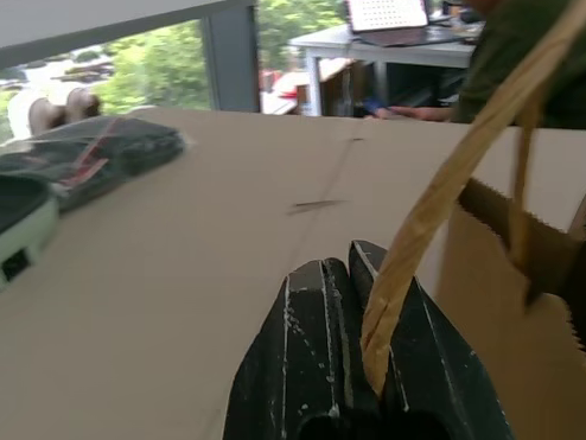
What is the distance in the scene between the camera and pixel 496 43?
2.759ft

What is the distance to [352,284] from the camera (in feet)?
0.260

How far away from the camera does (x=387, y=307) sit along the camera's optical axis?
0.064 meters

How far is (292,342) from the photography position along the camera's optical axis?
0.062 meters

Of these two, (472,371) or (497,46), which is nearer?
(472,371)

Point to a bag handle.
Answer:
[451,179]

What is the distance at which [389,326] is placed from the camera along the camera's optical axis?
63 millimetres

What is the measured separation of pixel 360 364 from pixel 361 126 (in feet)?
2.034

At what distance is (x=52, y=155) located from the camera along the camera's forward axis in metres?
0.493

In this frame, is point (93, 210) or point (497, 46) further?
point (497, 46)

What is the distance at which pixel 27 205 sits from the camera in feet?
1.327

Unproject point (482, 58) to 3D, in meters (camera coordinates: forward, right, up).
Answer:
(0.862, 0.348, 0.297)

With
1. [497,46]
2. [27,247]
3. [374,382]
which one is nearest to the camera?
[374,382]

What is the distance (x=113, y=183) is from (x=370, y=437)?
513mm

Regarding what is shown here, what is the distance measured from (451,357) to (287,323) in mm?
22

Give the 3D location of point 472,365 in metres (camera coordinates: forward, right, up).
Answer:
(0.060, 0.024, -0.019)

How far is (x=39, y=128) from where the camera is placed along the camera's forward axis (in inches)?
37.72
